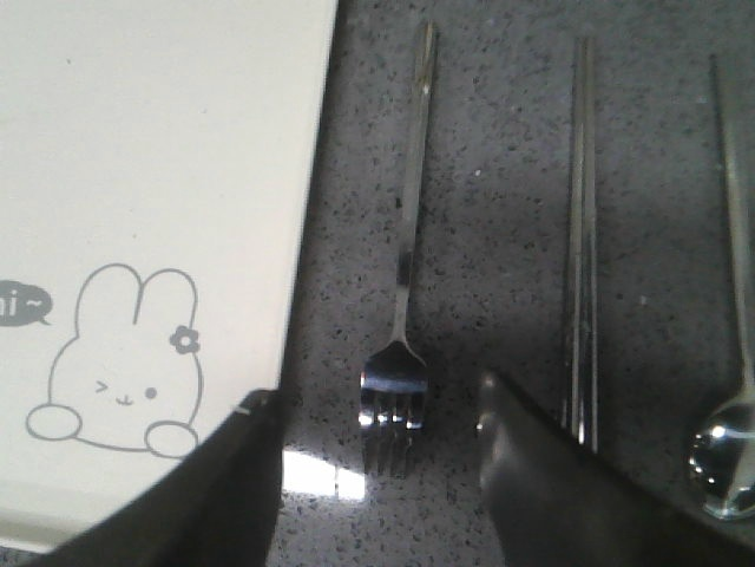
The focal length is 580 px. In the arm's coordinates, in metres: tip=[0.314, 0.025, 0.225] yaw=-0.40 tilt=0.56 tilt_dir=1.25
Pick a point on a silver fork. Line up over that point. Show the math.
Silver fork: pixel (394, 380)
Where the gripper would land: (400, 410)
Error right in the image ≈ -0.002 m
Error up in the image ≈ 0.011 m
Image right, in the arm's axes = (cos(yaw), sin(yaw)) = (cos(-0.40), sin(-0.40)) = (0.921, -0.389)
Image up, in the arm's axes = (-sin(yaw), cos(yaw)) = (0.389, 0.921)
Move = error right * image right + error up * image up = -0.002 * (0.921, -0.389) + 0.011 * (0.389, 0.921) = (0.002, 0.011) m
New position = tip + move = (0.314, 0.025) + (0.002, 0.011) = (0.316, 0.036) m
Distance to move = sqrt(0.002^2 + 0.011^2) = 0.011 m
Already lined up (within 0.02 m)? 0.011 < 0.02, so yes
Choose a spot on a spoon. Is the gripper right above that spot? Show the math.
Spoon: pixel (722, 455)
Where the gripper would land: (400, 410)
Error right in the image ≈ 0.116 m
Error up in the image ≈ -0.017 m
Image right, in the arm's axes = (cos(yaw), sin(yaw)) = (cos(-0.40), sin(-0.40)) = (0.921, -0.389)
Image up, in the arm's axes = (-sin(yaw), cos(yaw)) = (0.389, 0.921)
Move = error right * image right + error up * image up = 0.116 * (0.921, -0.389) + (-0.017) * (0.389, 0.921) = (0.100, -0.061) m
New position = tip + move = (0.314, 0.025) + (0.100, -0.061) = (0.414, -0.036) m
Distance to move = sqrt(0.100^2 + (-0.061)^2) = 0.117 m
Lined up (within 0.02 m)? 0.117 >= 0.02, so no
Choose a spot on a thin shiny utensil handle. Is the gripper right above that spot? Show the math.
Thin shiny utensil handle: pixel (426, 34)
Where the gripper would land: (400, 410)
Error right in the image ≈ 0.015 m
Error up in the image ≈ 0.155 m
Image right, in the arm's axes = (cos(yaw), sin(yaw)) = (cos(-0.40), sin(-0.40)) = (0.921, -0.389)
Image up, in the arm's axes = (-sin(yaw), cos(yaw)) = (0.389, 0.921)
Move = error right * image right + error up * image up = 0.015 * (0.921, -0.389) + 0.155 * (0.389, 0.921) = (0.074, 0.137) m
New position = tip + move = (0.314, 0.025) + (0.074, 0.137) = (0.388, 0.162) m
Distance to move = sqrt(0.074^2 + 0.137^2) = 0.156 m
Lined up (within 0.02 m)? 0.156 >= 0.02, so no
